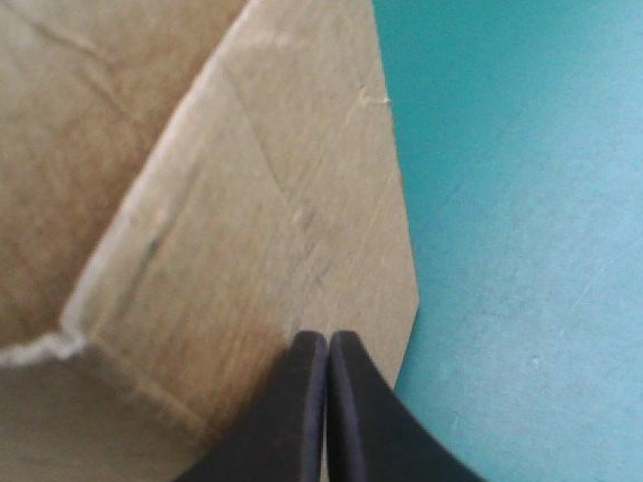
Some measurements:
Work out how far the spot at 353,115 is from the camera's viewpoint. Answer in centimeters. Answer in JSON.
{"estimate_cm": 13.6}
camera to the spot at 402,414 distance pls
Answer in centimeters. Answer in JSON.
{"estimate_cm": 8.6}
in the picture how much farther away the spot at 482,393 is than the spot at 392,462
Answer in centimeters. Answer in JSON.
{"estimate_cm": 16.3}
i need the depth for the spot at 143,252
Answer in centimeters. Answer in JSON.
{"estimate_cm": 7.6}
